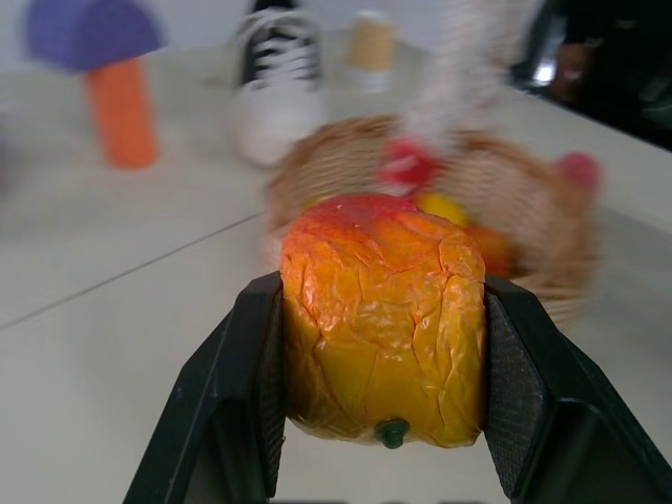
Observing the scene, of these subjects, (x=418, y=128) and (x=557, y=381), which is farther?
(x=418, y=128)

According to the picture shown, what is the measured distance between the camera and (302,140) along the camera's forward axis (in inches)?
11.05

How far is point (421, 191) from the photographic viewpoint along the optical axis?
0.327 meters

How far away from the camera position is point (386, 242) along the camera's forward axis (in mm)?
85

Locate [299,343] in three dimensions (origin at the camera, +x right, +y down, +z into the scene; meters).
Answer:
(-0.007, 0.017, 0.079)

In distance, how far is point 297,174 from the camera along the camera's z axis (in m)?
0.280

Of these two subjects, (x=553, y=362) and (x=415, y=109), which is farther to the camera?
(x=415, y=109)

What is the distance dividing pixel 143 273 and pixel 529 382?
28.8cm

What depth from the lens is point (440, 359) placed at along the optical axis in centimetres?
7.6

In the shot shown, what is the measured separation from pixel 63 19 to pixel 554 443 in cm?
38.6

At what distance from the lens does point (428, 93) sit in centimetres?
28.8

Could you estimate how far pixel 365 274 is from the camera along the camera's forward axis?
0.256 feet

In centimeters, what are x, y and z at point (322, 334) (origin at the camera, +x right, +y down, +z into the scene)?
(-0.2, 1.5, 7.6)

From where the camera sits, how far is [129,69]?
1.137ft

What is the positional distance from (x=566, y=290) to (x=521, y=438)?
159 millimetres

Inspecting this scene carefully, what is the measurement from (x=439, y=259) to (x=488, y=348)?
0.019m

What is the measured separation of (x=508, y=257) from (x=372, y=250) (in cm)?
22.9

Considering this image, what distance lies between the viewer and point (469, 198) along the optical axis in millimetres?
326

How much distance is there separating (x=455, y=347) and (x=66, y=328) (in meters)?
0.262

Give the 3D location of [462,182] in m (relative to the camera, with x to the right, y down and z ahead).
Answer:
(0.098, -0.056, 0.325)

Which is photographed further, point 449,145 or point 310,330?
point 449,145
